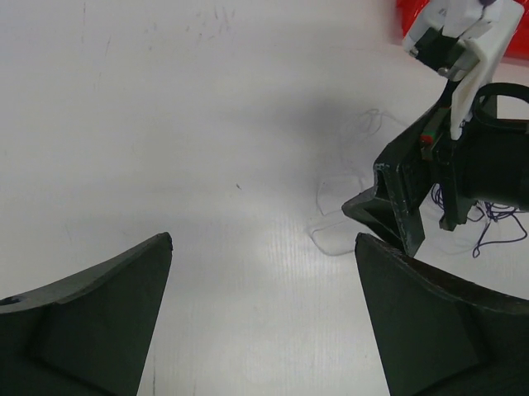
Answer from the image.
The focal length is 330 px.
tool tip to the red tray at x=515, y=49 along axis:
302 millimeters
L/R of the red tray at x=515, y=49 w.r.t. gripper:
right
